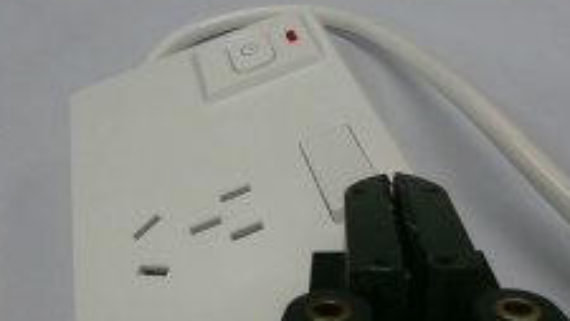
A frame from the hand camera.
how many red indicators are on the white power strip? There's one red indicator.
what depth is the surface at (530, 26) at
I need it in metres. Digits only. 0.189
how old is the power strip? can't tell from a photo
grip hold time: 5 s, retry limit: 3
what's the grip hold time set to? 5 s
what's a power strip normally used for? It's for powering several electrical devices from one wall outlet.
